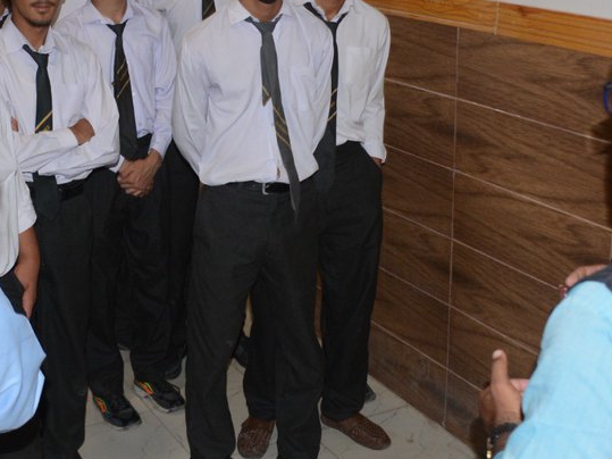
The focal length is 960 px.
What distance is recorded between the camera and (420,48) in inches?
137

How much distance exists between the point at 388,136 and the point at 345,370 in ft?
2.96

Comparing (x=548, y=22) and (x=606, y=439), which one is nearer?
(x=606, y=439)

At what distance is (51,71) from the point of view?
314 cm

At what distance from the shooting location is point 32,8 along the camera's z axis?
3.01 m

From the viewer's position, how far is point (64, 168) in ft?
10.2

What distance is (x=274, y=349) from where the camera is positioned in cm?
348

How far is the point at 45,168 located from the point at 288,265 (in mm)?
853

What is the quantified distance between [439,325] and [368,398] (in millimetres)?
468

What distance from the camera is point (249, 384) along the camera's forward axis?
3571mm

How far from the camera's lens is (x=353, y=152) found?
133 inches

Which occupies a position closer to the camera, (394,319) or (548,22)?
(548,22)

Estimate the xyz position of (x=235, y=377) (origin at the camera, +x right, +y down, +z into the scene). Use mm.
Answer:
(-300, 622, 4089)

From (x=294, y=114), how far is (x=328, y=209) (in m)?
0.45

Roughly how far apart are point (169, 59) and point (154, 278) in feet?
2.90

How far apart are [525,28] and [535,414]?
187cm

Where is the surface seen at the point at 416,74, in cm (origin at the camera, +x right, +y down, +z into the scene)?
(40, -57, 352)

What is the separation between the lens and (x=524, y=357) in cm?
331

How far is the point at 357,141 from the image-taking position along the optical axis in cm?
340

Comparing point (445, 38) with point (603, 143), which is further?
point (445, 38)

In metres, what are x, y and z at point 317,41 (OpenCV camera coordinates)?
(0.04, -0.62, 3.14)

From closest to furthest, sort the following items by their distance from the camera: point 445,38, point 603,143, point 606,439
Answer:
point 606,439, point 603,143, point 445,38

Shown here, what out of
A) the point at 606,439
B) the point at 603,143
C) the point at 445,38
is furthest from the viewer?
the point at 445,38
